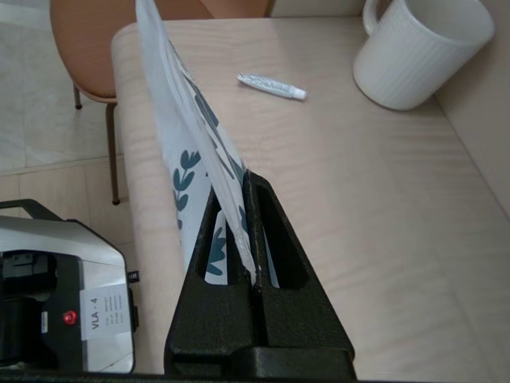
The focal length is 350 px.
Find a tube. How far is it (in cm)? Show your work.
Pixel: (271, 86)
Endpoints: (238, 75), (306, 98)
Apparent size = sqrt((306 - 238)^2 + (98 - 75)^2) = 72 px
True size: about 7.6 cm
Distance = focal length * true size / apparent size = 350 * 7.6 / 72 = 36.9 cm
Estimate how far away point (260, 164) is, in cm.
32.6
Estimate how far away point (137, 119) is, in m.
0.341
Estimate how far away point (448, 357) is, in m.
0.276
